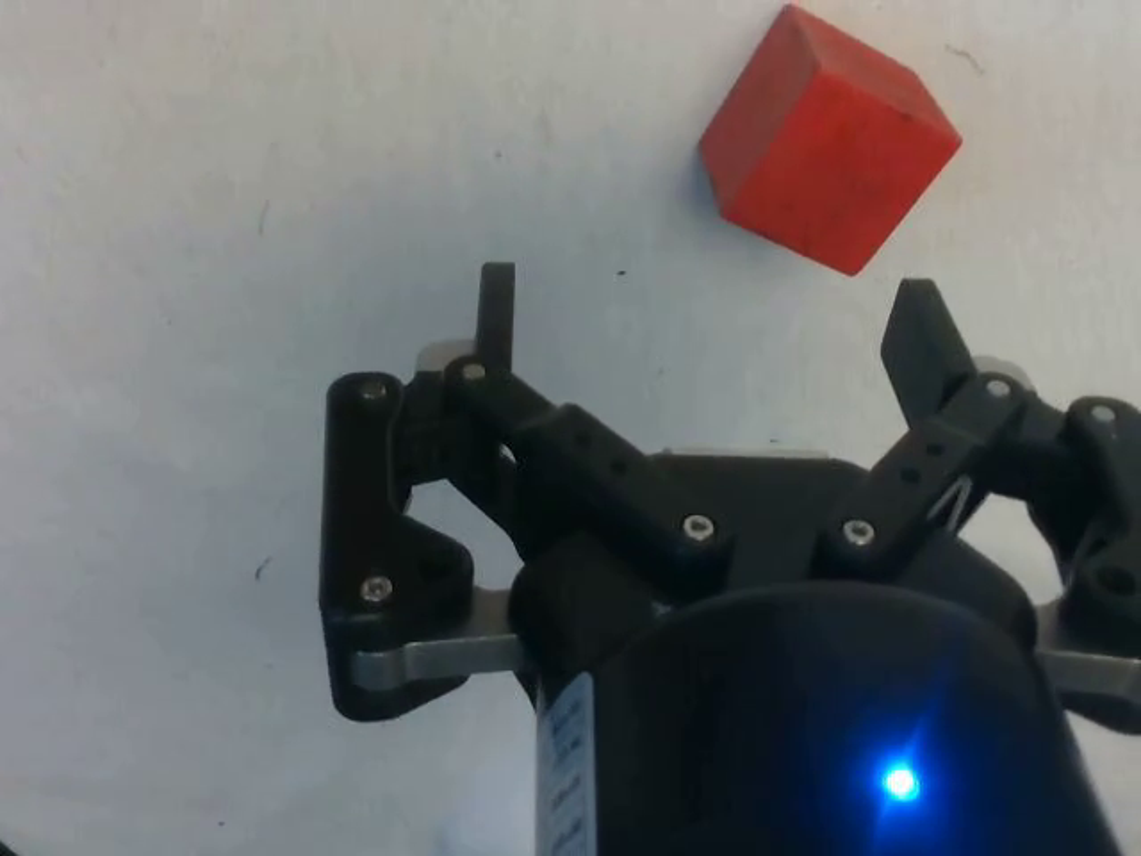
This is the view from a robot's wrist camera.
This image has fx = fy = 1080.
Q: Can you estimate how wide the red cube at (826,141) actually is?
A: ~6.6 centimeters
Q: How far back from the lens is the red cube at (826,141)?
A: ~29.5 centimeters
